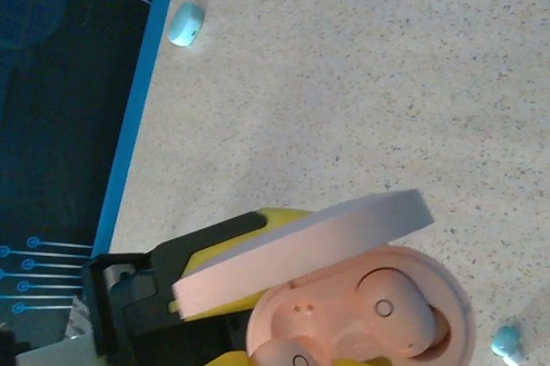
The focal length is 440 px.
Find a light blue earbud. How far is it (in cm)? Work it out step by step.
Pixel: (187, 22)
Edge pixels: (174, 44), (196, 6)
Apparent size = sqrt((196 - 174)**2 + (44 - 6)**2) = 44 px
Physical size ~ 5.9 cm
Depth = focal length * physical size / apparent size = 440 * 5.9 / 44 = 59.0 cm
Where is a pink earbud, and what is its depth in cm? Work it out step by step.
Pixel: (396, 314)
Edge pixels: (374, 272), (419, 353)
Apparent size = sqrt((419 - 374)**2 + (353 - 272)**2) = 93 px
Physical size ~ 2.1 cm
Depth = focal length * physical size / apparent size = 440 * 2.1 / 93 = 9.9 cm
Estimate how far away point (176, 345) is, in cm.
14.7
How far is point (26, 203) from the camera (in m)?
0.670
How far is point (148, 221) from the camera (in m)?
0.636
